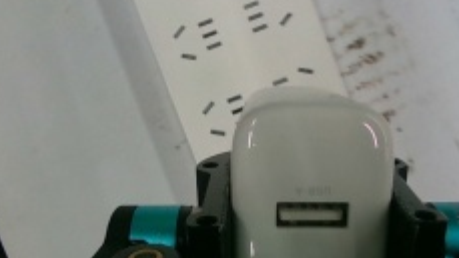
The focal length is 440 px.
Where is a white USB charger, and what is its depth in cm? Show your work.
Pixel: (311, 231)
Opposite edges: (235, 221), (385, 221)
Apparent size = 385 - 235 = 150 px
Actual size ~ 3.0 cm
Distance from the camera = focal length * actual size / apparent size = 440 * 3.0 / 150 = 8.8 cm
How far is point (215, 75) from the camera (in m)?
0.227
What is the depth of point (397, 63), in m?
0.254
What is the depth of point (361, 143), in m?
0.082
